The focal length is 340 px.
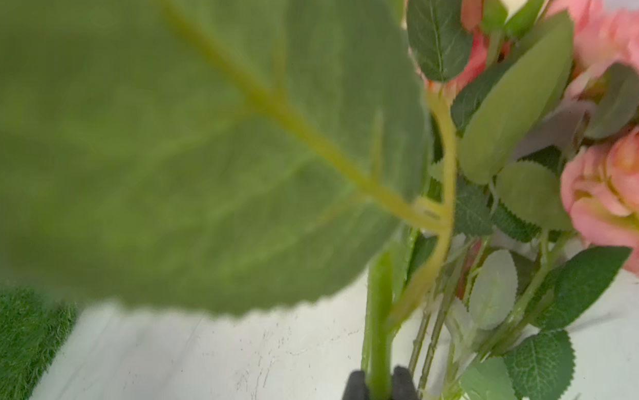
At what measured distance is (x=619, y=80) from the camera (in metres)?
0.126

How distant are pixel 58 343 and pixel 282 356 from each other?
391 millimetres

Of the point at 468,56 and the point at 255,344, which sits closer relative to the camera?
the point at 468,56

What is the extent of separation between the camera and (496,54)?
171 millimetres

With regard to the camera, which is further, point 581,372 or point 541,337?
point 581,372

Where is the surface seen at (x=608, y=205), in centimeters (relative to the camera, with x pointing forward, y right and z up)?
(12.6, 12.1, -0.2)

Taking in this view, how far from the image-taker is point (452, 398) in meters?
0.192

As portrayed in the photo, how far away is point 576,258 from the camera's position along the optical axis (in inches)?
5.36

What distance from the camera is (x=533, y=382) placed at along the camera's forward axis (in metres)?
0.134

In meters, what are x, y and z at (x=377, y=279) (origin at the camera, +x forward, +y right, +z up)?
(0.090, 0.016, -0.019)

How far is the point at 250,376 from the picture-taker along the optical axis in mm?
301

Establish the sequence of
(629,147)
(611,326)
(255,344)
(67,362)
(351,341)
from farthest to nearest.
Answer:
(67,362) > (255,344) > (351,341) > (611,326) > (629,147)

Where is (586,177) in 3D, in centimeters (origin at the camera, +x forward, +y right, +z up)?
(13.4, 11.7, 0.9)

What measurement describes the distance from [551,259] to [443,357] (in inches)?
3.39

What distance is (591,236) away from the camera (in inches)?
5.12

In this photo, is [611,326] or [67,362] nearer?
[611,326]

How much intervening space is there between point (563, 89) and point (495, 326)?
0.116 m

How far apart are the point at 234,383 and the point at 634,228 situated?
30.5cm

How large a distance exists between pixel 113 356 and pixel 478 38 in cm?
47.7

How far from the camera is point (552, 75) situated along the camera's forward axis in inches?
5.66

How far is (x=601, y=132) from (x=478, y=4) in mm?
88

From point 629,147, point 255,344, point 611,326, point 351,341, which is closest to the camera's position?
point 629,147

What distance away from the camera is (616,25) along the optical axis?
0.433 feet
